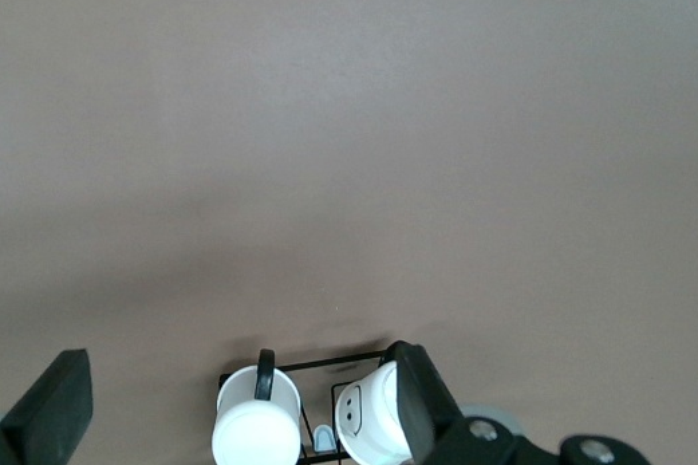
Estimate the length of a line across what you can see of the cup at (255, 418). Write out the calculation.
True size ≈ 8.0 cm
Endpoints: (217, 418), (299, 418)
Apparent size = 299 - 217 = 82 px
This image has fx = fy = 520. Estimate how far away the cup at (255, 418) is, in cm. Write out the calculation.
Depth = focal length · true size / apparent size = 520 · 8.0 / 82 = 50.7 cm
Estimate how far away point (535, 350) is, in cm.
66.1
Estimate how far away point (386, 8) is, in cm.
60.7
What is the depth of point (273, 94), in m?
0.615
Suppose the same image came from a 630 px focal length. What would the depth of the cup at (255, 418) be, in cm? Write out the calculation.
Depth = focal length · true size / apparent size = 630 · 8.0 / 82 = 61.5 cm
